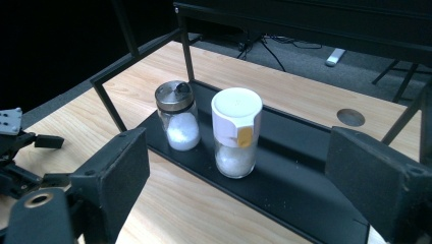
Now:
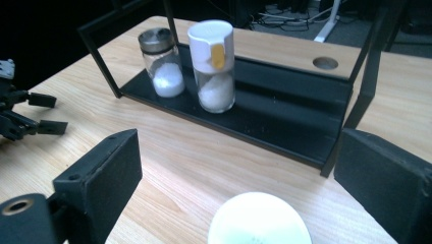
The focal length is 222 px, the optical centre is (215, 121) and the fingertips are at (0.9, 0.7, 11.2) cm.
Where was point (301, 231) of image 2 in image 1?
out of view
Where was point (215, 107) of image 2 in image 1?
[234, 174]
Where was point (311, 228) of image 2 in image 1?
out of view
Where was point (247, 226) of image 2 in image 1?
out of view
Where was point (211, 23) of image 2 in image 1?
[238, 91]
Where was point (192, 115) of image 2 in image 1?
[207, 179]
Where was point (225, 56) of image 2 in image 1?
[252, 135]
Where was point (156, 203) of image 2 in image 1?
out of view
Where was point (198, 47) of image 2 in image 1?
[223, 125]
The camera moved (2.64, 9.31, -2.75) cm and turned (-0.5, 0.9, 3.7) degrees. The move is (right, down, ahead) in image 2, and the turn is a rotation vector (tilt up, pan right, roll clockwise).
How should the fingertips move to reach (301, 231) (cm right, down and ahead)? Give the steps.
Same point in image 1: out of view, so can't triangulate
Depth by eye ≈ 12.8 cm
Right of the camera = (x − centre x) × depth ÷ focal length = (301 − 215) × 12.8 ÷ 222 = 5.0 cm
Down from the camera = (y − centre y) × depth ÷ focal length = (231 − 121) × 12.8 ÷ 222 = 6.3 cm
Offset = (right, down, depth) − fingertips = (5.0, 6.3, 12.8) − (0.9, 0.7, 11.2) = (4.1, 5.6, 1.6) cm
Between the fingers? no
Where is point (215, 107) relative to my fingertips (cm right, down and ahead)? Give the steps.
Same point in image 1: (234, 174)
Lens distortion: small
With the camera's turn undone = (234, 174) rotated by (0.5, -0.9, -3.7) degrees = (234, 171)
Shift in y = 171 − 107 = 64 px
Pixels from centre = 171 − 121 = 50 px
Depth = (focal length × move down − pixels from centre × move ahead) ÷ shift = (222 × 9.31 − 50 × (-2.75)) ÷ 64 = (2066.82 − (-137.5)) ÷ 64 = 2204.32 ÷ 64 = 34.4 cm
Right of the camera = (x − centre x) × depth ÷ focal length = (215 − 215) × 34.4 ÷ 222 = 0.0 cm
Down from the camera = (y − centre y) × depth ÷ focal length = (107 − 121) × 34.4 ÷ 222 = -2.2 cm
Offset = (right, down, depth) − fingertips = (0.0, -2.2, 34.4) − (0.9, 0.7, 11.2) = (-0.9, -2.9, 23.2) cm
Between the fingers? no
